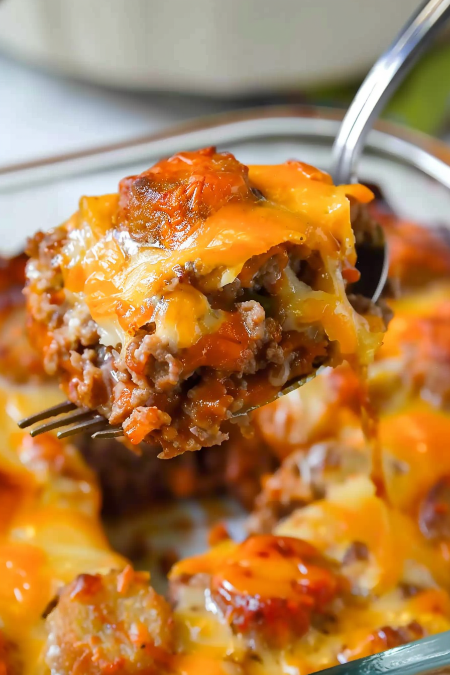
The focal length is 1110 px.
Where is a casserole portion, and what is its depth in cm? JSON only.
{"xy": [199, 294], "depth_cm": 24.9}
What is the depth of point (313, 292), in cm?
26.1
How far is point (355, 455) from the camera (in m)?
0.328
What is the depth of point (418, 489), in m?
0.318
